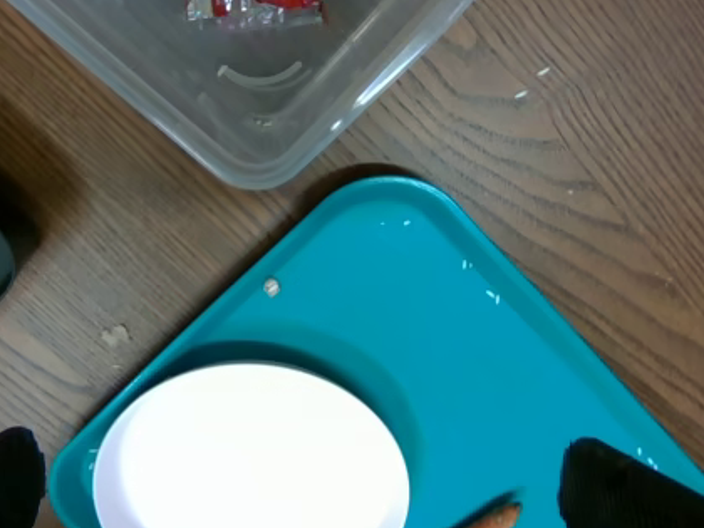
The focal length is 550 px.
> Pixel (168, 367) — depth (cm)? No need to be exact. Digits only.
30
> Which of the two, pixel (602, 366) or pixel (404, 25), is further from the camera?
pixel (602, 366)
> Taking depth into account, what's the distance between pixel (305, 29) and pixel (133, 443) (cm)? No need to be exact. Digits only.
25
